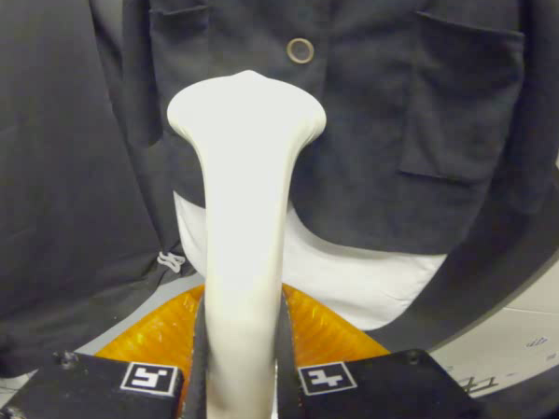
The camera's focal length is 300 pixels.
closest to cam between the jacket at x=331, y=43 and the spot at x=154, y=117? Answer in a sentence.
Pretty sure it's the jacket at x=331, y=43.

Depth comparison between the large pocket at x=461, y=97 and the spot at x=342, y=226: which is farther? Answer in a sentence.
The more distant is the spot at x=342, y=226.

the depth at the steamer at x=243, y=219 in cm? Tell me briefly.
12.8cm from the camera.

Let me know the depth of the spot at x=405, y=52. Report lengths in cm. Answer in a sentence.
I'd say 18.3cm.

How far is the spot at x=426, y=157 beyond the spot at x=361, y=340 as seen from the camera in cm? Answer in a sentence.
It's 12.0cm farther away.

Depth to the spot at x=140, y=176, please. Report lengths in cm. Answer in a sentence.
The camera is 106.3cm from the spot at x=140, y=176.

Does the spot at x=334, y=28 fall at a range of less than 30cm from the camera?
yep

